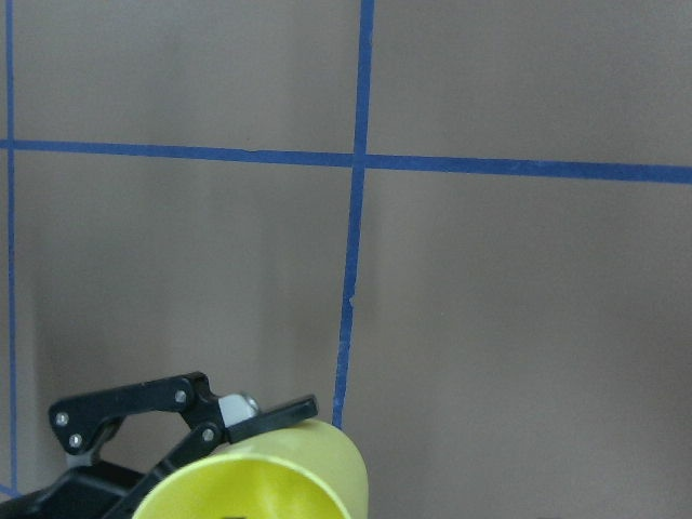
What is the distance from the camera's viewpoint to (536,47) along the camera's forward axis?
31.2cm

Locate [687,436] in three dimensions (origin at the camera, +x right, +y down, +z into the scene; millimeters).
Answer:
(203, 107, 296)

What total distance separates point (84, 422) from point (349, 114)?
26.2 cm

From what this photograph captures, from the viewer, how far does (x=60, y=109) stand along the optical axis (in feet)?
1.61

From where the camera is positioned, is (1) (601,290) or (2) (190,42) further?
(2) (190,42)

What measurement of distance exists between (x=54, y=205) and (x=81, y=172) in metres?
0.05

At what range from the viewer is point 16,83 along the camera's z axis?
0.51m

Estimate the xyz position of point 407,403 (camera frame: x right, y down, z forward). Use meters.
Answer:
(0.045, 0.108, 0.367)

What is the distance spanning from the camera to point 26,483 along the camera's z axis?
567 millimetres

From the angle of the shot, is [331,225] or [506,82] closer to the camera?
[506,82]

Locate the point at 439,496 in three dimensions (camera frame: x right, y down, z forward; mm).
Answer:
(68, 174, 363)

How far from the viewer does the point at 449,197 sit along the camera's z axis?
342 mm

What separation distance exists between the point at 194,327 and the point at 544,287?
0.962ft

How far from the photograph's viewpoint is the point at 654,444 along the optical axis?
30.3cm

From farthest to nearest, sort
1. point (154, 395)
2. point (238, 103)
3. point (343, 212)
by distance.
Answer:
point (238, 103)
point (343, 212)
point (154, 395)

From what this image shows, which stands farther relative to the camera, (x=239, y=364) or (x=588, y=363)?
(x=239, y=364)

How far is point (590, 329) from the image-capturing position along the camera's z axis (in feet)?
1.02

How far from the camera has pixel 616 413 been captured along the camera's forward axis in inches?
12.22

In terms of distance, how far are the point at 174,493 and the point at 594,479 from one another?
26.7cm

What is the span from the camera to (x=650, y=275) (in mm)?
297

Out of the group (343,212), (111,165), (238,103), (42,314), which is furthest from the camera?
(42,314)

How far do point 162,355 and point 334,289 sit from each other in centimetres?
19.1

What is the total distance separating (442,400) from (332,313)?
104 mm
